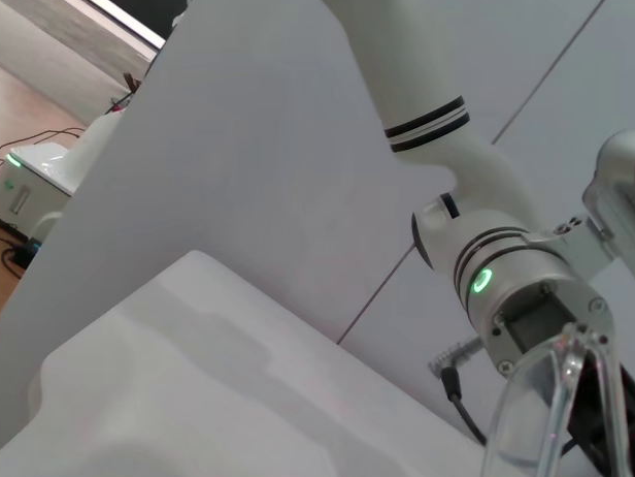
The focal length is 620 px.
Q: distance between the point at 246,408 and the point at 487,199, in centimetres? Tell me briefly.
26.0 cm
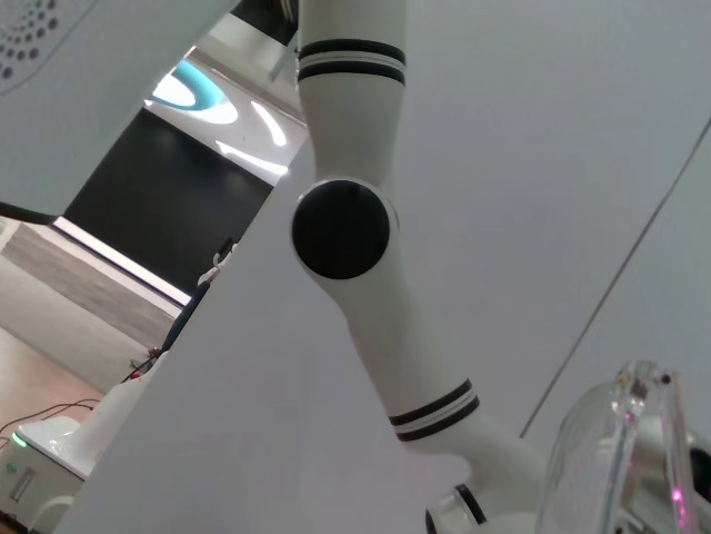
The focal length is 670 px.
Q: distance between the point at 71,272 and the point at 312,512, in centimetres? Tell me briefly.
371.8 cm
